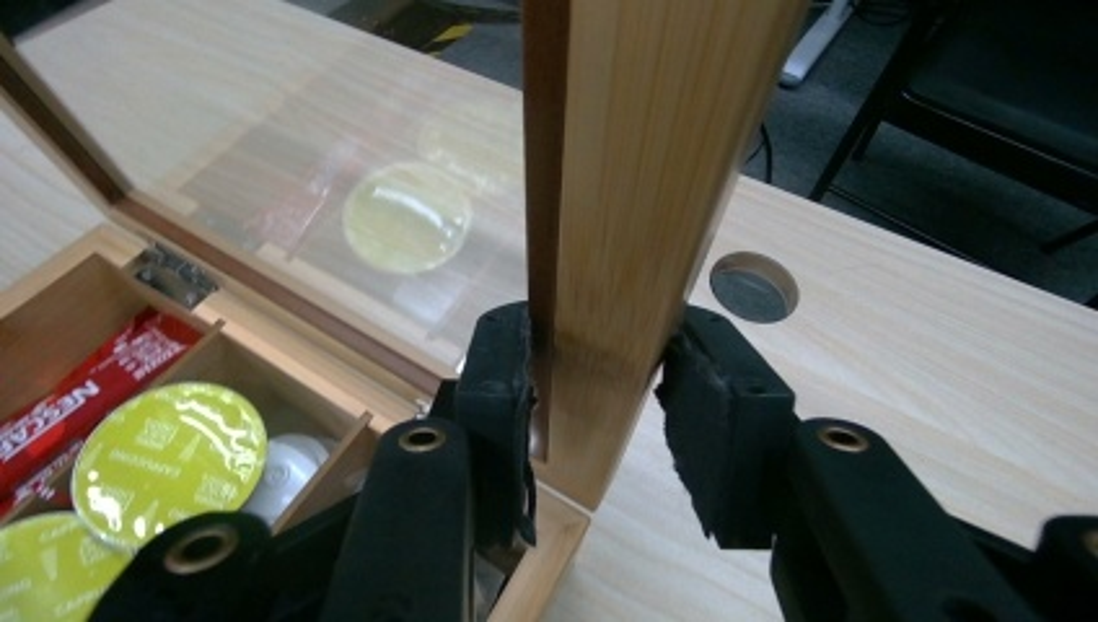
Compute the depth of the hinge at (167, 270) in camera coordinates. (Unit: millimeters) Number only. 219
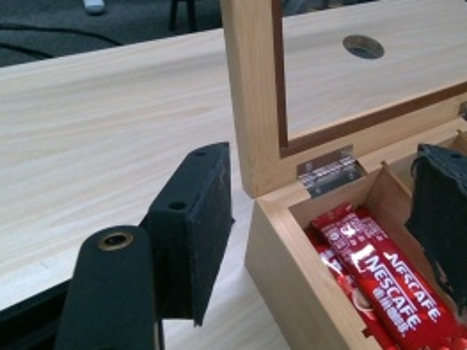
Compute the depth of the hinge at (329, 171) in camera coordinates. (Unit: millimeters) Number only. 216
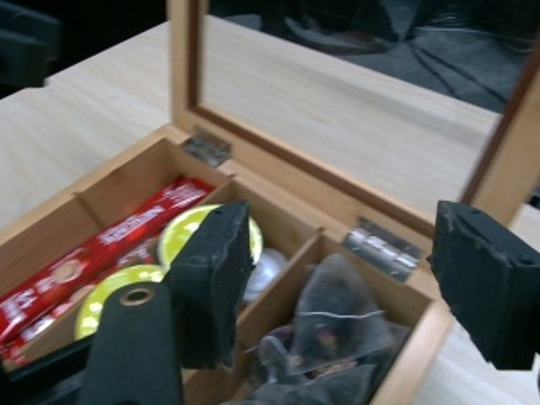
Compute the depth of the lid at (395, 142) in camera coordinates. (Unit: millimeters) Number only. 186
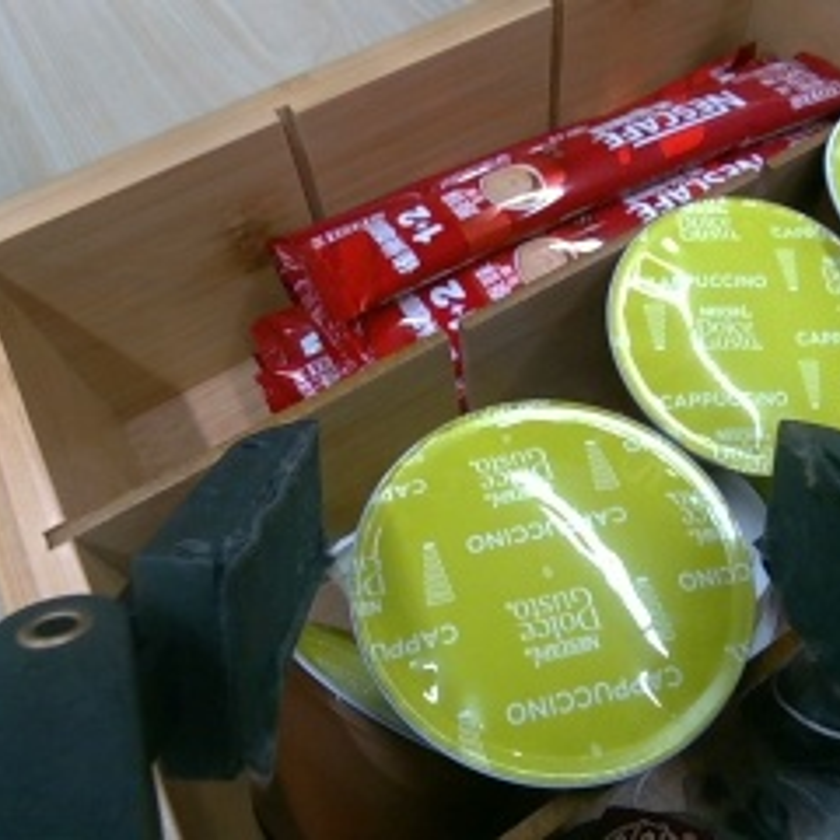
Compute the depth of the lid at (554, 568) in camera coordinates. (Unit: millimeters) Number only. 99
